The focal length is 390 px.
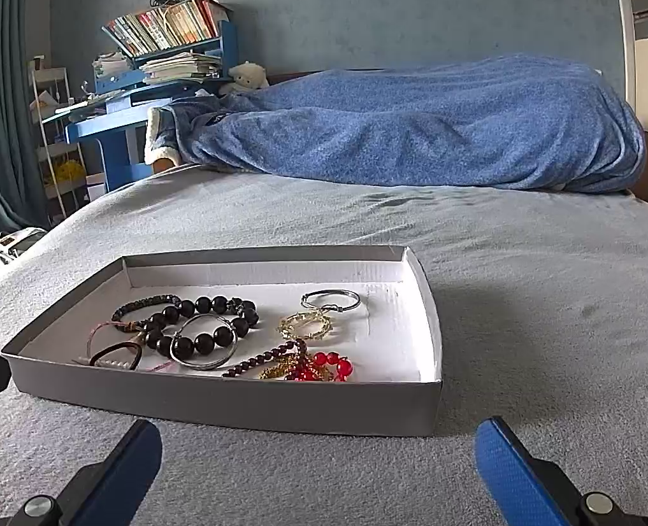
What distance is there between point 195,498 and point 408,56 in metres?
1.84

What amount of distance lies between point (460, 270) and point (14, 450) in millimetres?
421

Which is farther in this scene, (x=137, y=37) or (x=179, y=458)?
(x=137, y=37)

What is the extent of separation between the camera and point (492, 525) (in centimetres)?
13.0

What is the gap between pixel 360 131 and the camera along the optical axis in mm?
977

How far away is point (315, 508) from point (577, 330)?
25.2 centimetres

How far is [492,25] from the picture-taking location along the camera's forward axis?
4.757ft

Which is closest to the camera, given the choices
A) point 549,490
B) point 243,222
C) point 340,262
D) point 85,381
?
point 549,490

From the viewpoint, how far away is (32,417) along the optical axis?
19.8cm

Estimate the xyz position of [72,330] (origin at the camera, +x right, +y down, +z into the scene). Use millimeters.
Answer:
(-221, 52, 290)

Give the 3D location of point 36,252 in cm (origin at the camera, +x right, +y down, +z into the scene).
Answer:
(-48.1, -3.5, 53.1)

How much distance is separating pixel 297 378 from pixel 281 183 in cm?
74.4

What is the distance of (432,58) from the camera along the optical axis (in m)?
1.57

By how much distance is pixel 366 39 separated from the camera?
1595mm

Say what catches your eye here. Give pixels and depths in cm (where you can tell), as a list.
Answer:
- shallow grey cardboard tray [224, 400]: 18.8 cm
- big black bead bracelet [198, 325]

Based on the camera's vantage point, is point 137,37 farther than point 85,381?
Yes

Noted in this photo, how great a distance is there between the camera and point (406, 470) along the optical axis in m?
0.17

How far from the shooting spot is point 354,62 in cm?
164.7
